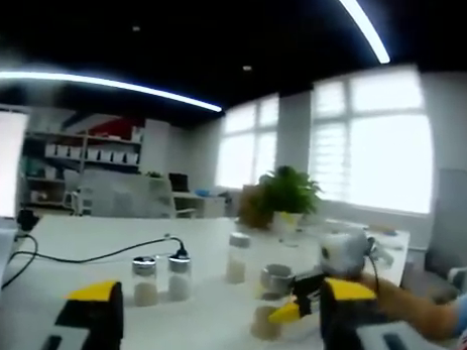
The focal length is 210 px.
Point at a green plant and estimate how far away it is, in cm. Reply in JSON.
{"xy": [287, 189], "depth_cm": 108.7}
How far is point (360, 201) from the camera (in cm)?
211.0
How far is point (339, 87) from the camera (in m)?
2.321
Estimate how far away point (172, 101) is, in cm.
493.5
